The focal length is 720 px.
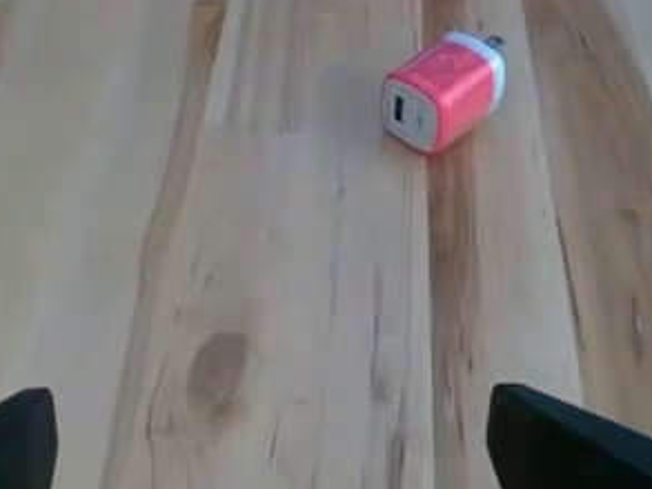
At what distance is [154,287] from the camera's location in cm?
24.1

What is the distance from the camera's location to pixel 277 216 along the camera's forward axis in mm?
263

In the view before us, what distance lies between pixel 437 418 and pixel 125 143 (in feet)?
0.519

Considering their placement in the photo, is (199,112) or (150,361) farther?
(199,112)

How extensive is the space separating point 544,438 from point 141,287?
171 millimetres

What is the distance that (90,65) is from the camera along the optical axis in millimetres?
310

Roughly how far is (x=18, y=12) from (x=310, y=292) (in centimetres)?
20.8

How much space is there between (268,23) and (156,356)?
0.174 m

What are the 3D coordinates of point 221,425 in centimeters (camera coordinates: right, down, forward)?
(-3.2, 5.4, 21.2)

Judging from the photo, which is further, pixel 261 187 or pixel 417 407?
pixel 261 187

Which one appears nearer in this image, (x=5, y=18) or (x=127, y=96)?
(x=127, y=96)

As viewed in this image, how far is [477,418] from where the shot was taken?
21.9 cm

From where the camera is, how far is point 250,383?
0.726 ft

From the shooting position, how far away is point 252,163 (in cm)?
27.9

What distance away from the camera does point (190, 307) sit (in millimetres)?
237

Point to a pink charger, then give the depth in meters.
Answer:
[441,90], 0.266 meters

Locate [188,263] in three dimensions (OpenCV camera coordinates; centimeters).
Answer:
(-4.9, 0.7, 24.8)

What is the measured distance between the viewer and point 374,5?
0.342 metres
